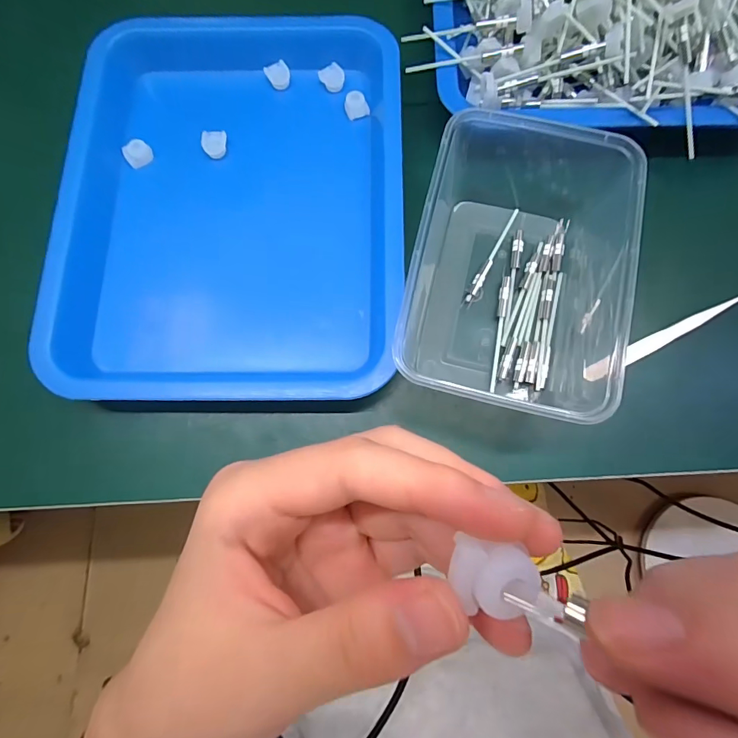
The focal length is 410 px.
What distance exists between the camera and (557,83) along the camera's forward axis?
0.937 ft

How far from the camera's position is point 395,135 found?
28.1cm

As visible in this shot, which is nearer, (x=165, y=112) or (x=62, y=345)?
(x=62, y=345)

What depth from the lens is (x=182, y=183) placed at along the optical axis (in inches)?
12.50

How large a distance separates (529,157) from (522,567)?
0.331m

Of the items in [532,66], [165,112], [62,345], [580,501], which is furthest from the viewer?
[580,501]

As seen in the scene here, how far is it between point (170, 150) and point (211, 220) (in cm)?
5.5

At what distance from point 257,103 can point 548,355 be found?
288 mm

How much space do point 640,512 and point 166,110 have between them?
3.578 feet

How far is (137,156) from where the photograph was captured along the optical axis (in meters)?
0.302

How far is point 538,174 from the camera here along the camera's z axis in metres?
0.314

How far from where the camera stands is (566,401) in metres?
0.261

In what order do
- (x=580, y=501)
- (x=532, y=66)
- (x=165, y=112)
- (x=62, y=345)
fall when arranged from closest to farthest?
(x=62, y=345) → (x=532, y=66) → (x=165, y=112) → (x=580, y=501)

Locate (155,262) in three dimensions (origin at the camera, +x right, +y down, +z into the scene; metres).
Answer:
(-0.160, -0.080, 0.311)

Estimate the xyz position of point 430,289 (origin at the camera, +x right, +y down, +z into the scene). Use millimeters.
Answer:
(42, -54, 282)

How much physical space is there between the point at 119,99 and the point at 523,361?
1.121ft

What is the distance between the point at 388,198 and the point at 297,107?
5.10 inches

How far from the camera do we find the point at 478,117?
242 mm

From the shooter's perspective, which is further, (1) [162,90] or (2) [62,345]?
(1) [162,90]

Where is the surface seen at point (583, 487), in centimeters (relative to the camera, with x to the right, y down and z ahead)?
(50.4, 27.9, 97.1)

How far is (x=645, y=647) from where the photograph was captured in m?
0.062

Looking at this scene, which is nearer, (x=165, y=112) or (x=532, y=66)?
(x=532, y=66)

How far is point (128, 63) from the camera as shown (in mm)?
301
